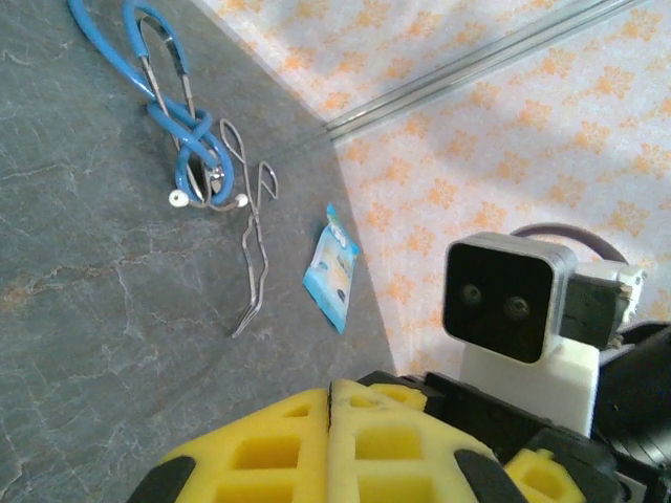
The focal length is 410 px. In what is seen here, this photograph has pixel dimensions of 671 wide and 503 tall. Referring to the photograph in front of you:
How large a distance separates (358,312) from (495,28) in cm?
51.7

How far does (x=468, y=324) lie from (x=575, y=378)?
4.1cm

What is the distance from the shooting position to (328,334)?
0.490m

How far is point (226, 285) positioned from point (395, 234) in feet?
1.559

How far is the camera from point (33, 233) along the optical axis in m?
0.209

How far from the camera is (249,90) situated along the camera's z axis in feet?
1.677

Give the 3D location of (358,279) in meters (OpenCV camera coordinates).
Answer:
(0.044, 0.043, 0.657)

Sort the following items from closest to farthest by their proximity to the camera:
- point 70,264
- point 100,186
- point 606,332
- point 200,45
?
point 606,332 < point 70,264 < point 100,186 < point 200,45

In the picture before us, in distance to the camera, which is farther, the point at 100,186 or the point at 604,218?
the point at 604,218

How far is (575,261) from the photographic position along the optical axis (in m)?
0.147

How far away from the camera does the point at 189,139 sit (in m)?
0.305

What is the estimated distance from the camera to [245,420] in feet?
0.239

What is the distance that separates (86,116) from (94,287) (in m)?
0.116

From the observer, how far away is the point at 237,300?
0.350 metres

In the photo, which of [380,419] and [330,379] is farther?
[330,379]

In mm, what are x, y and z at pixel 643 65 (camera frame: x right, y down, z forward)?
(483, -289, 631)

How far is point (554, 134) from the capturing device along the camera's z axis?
0.673m

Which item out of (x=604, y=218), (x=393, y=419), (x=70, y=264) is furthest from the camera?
(x=604, y=218)

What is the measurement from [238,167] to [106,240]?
196mm

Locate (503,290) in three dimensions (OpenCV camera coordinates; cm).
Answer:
(6.4, 1.4, 15.1)

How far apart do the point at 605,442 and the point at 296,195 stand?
0.424m

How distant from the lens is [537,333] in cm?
14.6

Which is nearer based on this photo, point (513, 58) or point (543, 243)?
point (543, 243)
